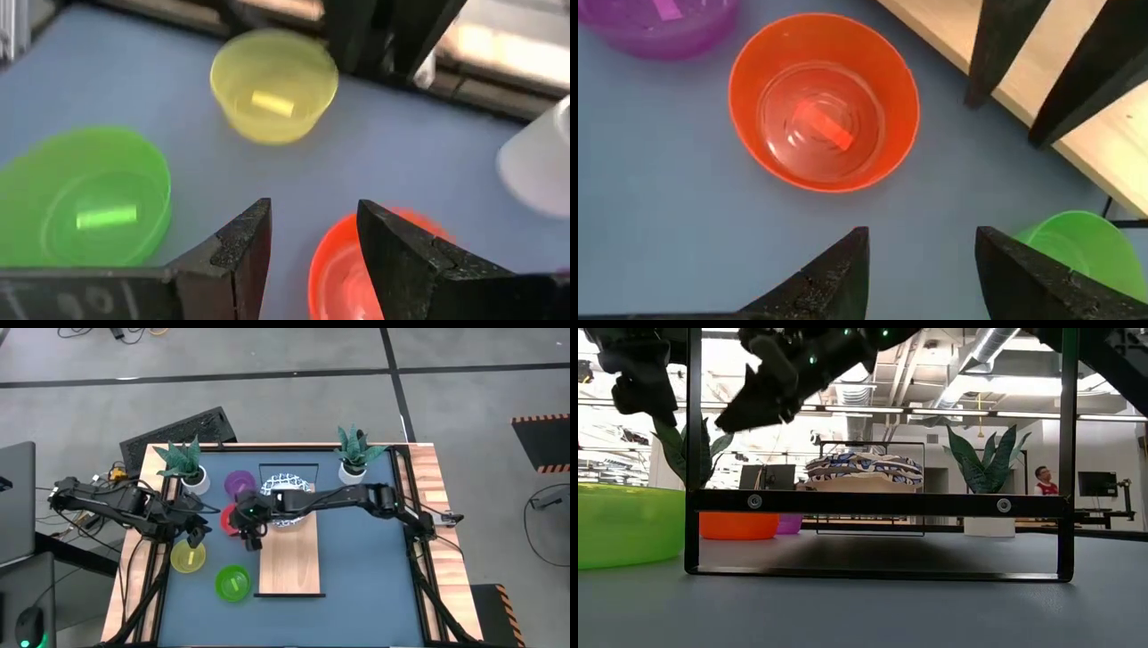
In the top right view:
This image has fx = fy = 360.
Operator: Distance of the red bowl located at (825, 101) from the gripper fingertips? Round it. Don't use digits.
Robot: Eighteen centimetres
